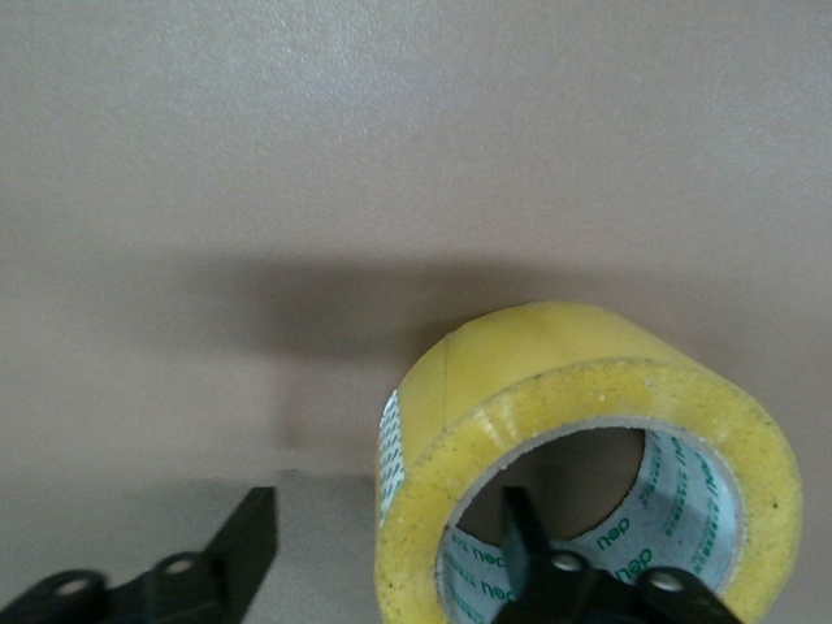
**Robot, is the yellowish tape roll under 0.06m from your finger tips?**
no

